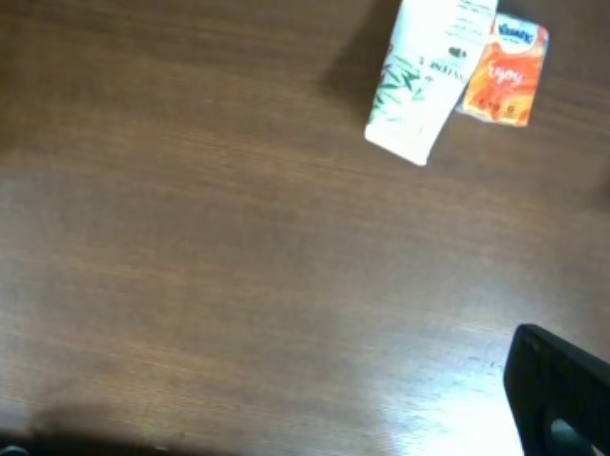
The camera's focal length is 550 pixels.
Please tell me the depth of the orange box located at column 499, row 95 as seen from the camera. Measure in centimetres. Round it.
40 centimetres.

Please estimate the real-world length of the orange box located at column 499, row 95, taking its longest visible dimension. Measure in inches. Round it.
3 inches.

